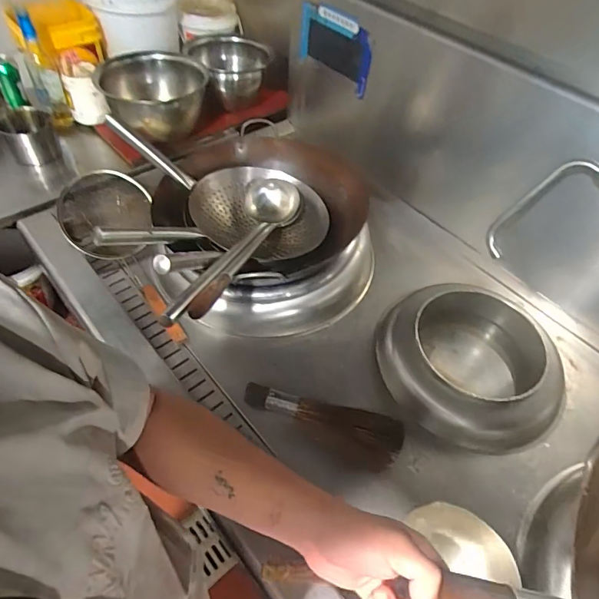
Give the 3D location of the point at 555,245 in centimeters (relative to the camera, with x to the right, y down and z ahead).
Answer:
(61.4, -13.0, 103.7)

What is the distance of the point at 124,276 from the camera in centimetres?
102.1

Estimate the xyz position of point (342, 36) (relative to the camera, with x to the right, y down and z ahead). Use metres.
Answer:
(0.114, -0.689, 1.133)

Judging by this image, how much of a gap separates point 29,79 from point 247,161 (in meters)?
0.769

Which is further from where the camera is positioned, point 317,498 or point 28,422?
point 317,498

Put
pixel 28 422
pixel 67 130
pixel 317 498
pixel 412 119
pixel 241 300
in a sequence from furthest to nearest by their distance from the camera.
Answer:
1. pixel 67 130
2. pixel 412 119
3. pixel 241 300
4. pixel 317 498
5. pixel 28 422

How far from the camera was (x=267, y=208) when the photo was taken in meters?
1.089

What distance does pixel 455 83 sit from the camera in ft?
3.557

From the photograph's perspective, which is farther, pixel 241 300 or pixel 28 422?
pixel 241 300

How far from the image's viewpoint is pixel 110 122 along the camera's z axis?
3.218 feet

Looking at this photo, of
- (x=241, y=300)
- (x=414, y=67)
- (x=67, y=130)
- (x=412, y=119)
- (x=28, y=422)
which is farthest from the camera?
(x=67, y=130)

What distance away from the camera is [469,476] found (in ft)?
2.590

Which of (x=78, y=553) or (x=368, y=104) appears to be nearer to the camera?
(x=78, y=553)

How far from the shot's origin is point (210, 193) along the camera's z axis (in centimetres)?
105.9

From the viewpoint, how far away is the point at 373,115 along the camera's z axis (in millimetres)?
1253

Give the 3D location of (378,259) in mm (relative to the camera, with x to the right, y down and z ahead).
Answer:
(204, -103, 1123)

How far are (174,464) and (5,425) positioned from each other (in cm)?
20.8

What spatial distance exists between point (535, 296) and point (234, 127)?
0.986 meters

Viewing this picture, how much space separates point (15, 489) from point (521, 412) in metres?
0.815

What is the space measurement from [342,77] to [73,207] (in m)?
0.795

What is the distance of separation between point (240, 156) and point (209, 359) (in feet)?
1.730

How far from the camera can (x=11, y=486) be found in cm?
22.7

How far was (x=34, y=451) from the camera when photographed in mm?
243
